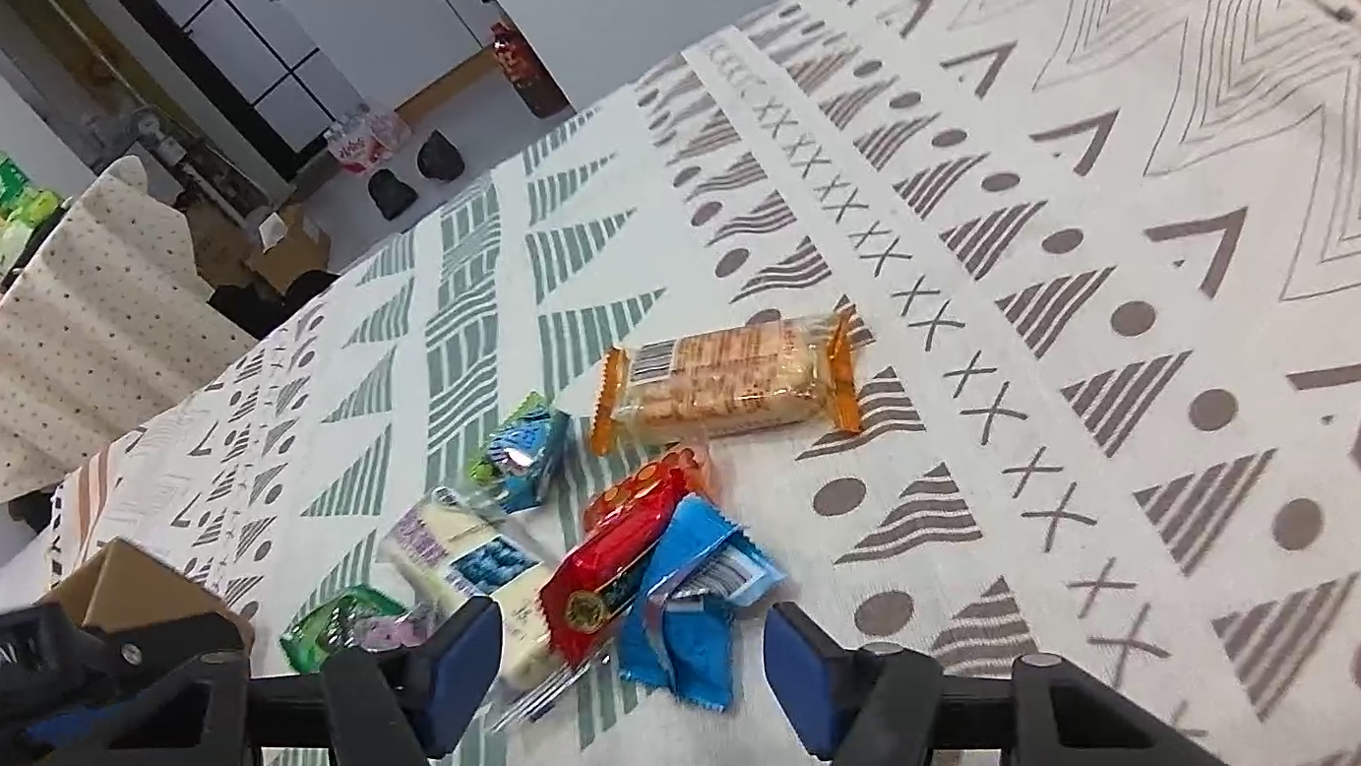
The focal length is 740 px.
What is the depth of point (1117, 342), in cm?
19.8
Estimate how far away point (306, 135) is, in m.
2.900
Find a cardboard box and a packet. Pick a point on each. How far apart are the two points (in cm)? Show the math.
Cardboard box: pixel (119, 589), depth ≈ 28.6 cm
Packet: pixel (770, 371), depth ≈ 24.9 cm
Difference across the image ≈ 30.9 cm
Depth difference = 28.6 − 24.9 = 3.7 cm
Distance = √(difference across the image² + depth difference²) = √(30.9² + 3.7²) = 31.1 cm
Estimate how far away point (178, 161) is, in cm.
247.7
